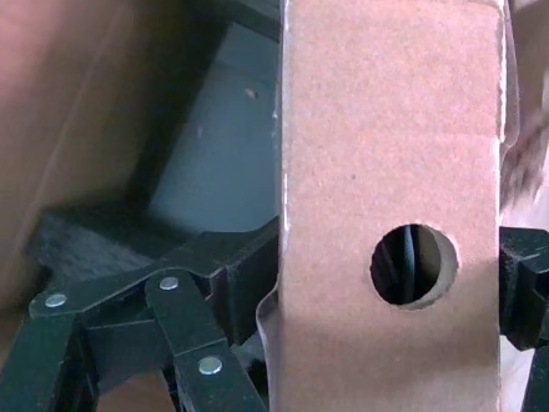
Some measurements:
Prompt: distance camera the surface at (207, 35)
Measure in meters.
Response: 0.496 meters

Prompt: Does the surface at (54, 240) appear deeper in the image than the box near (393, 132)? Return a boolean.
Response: true

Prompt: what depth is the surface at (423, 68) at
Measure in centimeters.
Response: 11.9 centimeters

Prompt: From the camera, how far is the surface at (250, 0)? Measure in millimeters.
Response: 410 millimeters

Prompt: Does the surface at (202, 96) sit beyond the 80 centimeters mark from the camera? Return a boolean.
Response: false

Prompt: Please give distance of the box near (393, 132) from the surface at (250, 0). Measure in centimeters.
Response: 32.4 centimeters

